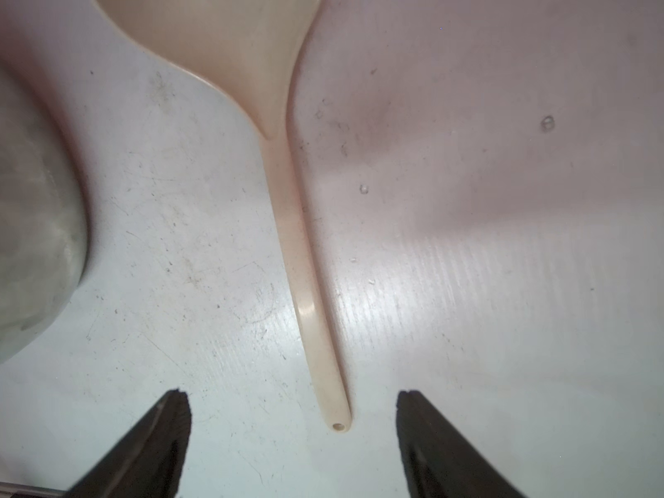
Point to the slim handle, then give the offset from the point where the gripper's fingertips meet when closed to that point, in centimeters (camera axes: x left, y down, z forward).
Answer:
[302, 281], offset (0.8, -3.2, 7.4)

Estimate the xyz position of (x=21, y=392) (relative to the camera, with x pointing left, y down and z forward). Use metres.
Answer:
(0.389, 0.169, 0.302)

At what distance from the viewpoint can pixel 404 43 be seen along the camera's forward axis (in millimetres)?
132

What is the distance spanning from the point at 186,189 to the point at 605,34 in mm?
211

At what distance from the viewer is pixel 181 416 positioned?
0.256 feet

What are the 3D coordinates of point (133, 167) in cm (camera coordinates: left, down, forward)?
(13.6, -5.2, 17.4)

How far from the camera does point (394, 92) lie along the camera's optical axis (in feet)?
0.454

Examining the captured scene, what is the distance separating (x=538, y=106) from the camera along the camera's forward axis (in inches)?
5.19

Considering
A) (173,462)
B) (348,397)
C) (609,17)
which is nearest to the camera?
(173,462)

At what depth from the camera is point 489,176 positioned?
5.63 inches

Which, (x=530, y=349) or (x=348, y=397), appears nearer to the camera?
(x=530, y=349)

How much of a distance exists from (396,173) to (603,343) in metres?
0.129

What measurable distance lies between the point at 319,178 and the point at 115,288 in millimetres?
195

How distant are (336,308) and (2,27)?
28.0 cm

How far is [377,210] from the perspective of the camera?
15.7cm

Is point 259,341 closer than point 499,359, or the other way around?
point 499,359

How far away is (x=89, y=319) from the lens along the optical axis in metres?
0.231

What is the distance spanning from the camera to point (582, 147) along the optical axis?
0.134 meters
